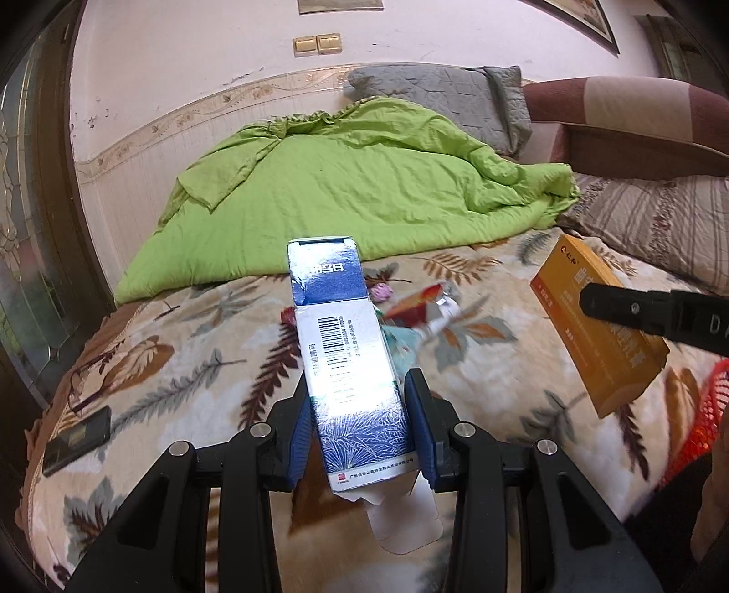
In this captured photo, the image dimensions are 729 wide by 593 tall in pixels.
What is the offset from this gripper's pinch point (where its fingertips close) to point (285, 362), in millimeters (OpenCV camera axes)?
(-91, 35, 186)

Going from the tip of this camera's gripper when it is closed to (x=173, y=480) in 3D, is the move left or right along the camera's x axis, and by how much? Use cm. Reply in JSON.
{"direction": "left", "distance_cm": 4.8}

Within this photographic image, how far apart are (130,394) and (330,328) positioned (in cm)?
36.6

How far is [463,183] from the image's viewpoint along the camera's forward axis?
669 millimetres

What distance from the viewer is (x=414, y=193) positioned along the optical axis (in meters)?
0.64

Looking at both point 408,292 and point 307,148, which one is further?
point 307,148

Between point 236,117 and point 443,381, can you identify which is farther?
point 236,117

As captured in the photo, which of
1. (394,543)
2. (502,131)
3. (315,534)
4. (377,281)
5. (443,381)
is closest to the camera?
(394,543)

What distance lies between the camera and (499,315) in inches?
13.06

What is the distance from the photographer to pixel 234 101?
696 mm

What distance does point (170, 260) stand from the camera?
51.1 cm

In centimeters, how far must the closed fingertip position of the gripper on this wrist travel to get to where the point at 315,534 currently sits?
12.4

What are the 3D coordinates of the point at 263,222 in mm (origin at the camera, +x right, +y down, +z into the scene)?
(-214, -173, 555)

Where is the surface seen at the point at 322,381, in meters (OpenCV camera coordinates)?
(-0.015, 0.028, 0.099)

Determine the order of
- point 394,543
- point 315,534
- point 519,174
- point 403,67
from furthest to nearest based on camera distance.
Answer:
point 403,67 → point 519,174 → point 315,534 → point 394,543

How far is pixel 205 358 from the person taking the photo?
0.32m

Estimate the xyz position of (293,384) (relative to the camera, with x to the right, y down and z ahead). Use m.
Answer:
(-0.074, 0.085, 0.282)

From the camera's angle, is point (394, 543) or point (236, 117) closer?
point (394, 543)

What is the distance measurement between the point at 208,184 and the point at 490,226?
68.4 cm

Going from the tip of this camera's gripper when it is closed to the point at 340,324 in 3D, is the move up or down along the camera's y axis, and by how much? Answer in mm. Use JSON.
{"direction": "up", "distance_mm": 27}

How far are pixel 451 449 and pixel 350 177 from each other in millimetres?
661

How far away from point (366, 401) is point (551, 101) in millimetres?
1194

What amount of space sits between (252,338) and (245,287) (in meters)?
0.20

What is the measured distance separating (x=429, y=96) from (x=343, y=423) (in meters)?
0.97

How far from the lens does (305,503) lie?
160 mm

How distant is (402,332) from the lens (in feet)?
0.95

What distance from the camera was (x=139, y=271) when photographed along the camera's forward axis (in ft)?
1.68
